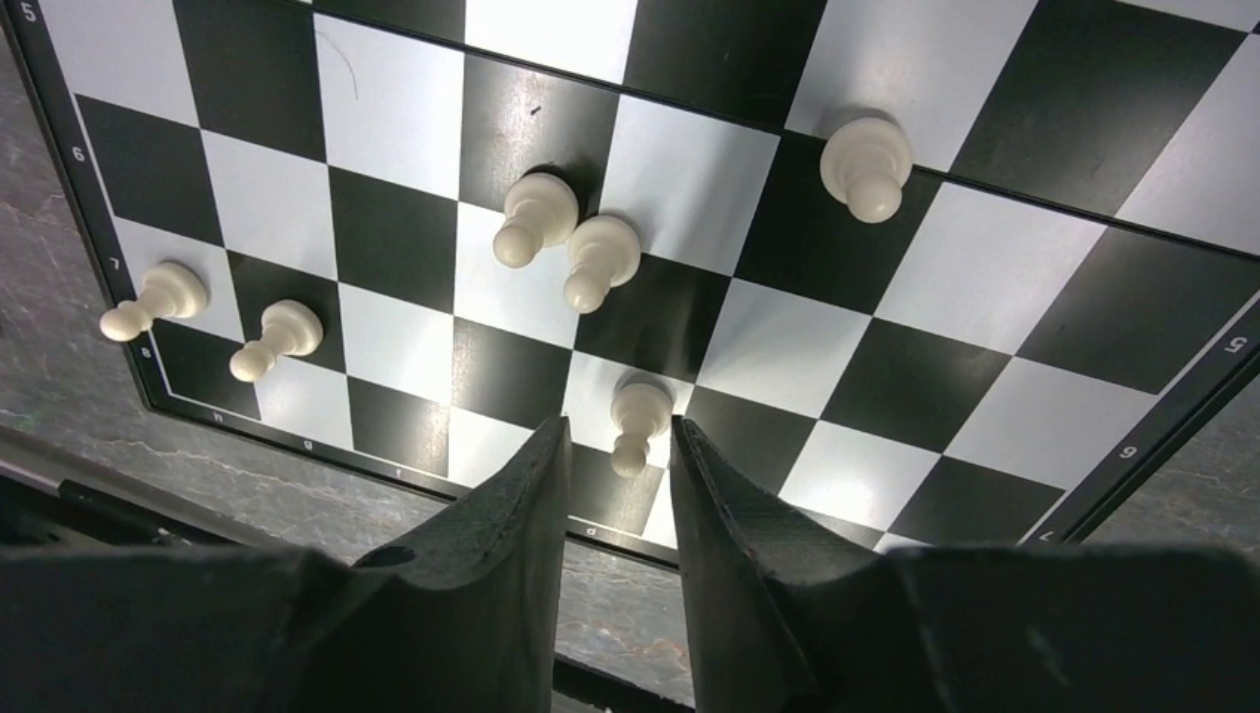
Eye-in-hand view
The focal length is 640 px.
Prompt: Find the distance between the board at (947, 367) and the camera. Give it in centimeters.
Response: Roughly 14.2 cm.

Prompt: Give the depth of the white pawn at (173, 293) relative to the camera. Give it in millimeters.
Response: About 168 mm from the camera.

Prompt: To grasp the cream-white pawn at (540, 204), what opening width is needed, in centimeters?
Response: 1.4 cm wide.

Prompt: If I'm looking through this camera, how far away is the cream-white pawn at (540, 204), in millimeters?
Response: Looks like 130 mm.

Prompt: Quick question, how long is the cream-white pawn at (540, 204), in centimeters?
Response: Looks like 2.0 cm.

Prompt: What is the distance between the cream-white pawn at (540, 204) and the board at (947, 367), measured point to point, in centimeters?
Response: Estimated: 9.6 cm.

